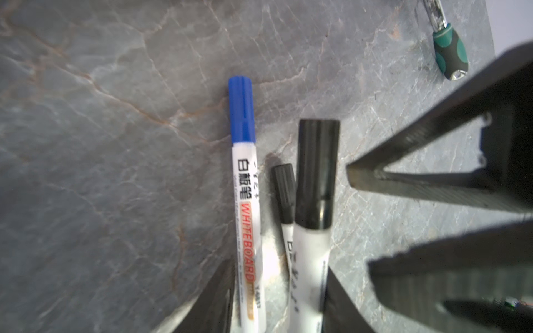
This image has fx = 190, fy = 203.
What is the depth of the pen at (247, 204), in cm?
10.3
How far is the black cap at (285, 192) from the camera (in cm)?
10.8
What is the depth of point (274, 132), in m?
0.125
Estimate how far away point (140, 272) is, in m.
0.090
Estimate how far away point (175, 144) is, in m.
0.098
